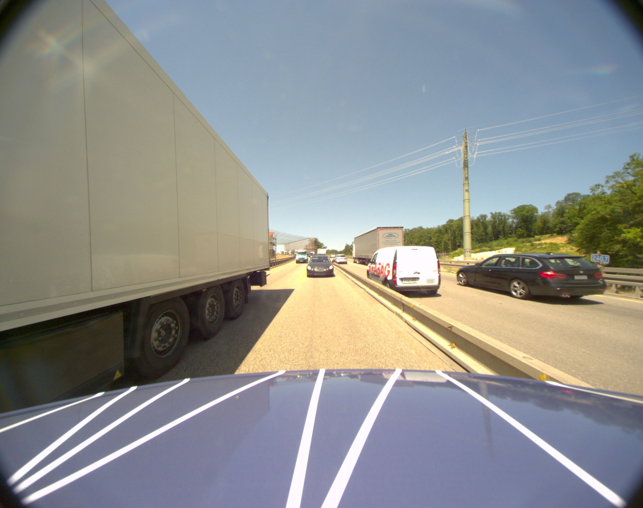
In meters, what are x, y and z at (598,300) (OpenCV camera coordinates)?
(6.24, 1.00, 5.12)

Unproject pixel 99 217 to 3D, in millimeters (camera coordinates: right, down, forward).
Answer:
(-2048, -357, 2071)

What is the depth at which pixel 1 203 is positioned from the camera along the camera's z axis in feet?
4.71

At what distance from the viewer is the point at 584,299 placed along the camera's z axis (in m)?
5.28

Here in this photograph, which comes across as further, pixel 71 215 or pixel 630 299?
pixel 630 299

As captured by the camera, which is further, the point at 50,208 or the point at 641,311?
the point at 641,311

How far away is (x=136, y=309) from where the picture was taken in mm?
2443

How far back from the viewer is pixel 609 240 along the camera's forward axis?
45.6 meters

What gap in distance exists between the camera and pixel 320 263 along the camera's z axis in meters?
17.9

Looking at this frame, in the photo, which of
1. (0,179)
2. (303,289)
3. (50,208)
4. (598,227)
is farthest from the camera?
(598,227)

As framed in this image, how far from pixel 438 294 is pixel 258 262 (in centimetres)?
534

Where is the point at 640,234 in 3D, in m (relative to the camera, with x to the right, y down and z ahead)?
(52.29, -3.59, 37.14)

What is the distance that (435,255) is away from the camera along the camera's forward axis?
598 cm

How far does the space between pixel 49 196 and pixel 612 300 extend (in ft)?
29.8

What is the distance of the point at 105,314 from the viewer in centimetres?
212

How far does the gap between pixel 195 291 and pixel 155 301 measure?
3.06 feet

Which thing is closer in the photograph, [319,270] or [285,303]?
[285,303]

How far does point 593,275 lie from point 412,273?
3966 millimetres

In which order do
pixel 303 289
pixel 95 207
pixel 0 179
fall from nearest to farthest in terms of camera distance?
pixel 0 179 → pixel 95 207 → pixel 303 289

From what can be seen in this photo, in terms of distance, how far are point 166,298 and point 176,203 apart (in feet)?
4.32

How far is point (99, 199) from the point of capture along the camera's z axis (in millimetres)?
2072

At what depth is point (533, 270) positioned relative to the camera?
680cm

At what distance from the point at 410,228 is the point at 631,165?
51739mm
